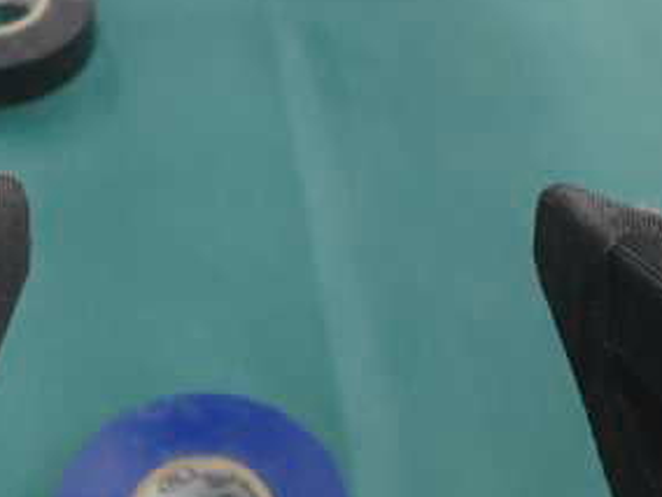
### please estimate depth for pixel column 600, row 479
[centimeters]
40.9 cm.

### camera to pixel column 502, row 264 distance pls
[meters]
0.453 m.

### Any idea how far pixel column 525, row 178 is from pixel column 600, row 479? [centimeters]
10.8 cm.

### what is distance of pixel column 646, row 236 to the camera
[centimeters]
14.1 cm.

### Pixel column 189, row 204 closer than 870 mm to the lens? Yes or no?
Yes.

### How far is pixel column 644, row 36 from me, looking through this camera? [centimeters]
52.0 cm.

